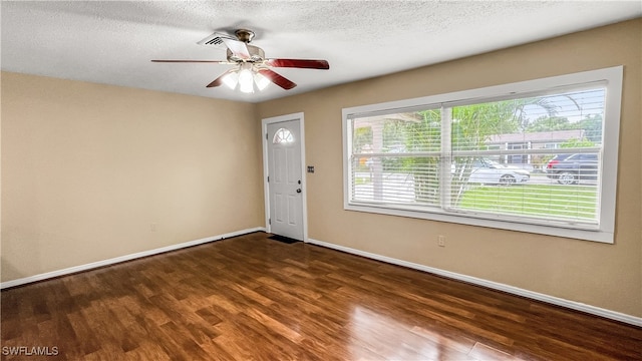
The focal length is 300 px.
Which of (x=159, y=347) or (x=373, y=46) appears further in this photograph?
(x=373, y=46)

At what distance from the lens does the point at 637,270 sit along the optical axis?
2391mm

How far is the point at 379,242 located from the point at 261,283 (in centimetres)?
160

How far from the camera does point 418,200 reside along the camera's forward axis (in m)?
3.64

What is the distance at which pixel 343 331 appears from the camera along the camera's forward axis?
240 cm

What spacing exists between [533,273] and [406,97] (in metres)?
2.22

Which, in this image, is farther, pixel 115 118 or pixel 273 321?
pixel 115 118

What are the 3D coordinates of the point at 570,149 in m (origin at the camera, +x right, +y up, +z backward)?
(2.14, 0.26, -2.61)

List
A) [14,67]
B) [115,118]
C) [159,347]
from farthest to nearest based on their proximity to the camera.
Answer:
[115,118], [14,67], [159,347]

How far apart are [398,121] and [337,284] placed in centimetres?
206

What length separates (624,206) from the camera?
2.40m

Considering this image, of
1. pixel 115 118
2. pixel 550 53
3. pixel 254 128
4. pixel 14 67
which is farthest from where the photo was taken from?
pixel 254 128

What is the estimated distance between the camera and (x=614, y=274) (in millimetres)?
2480

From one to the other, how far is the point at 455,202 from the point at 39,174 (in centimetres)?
473

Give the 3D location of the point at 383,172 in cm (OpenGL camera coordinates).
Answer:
(82, 10, -397)

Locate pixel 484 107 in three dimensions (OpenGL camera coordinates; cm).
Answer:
(165, 74, -307)

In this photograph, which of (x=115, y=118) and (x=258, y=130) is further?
(x=258, y=130)

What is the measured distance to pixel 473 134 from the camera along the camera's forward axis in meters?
3.16

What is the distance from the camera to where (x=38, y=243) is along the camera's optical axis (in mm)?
3512

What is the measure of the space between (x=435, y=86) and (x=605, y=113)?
146cm

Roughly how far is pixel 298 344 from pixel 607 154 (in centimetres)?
285

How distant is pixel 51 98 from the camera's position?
353 centimetres

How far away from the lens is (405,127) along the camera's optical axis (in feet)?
12.1
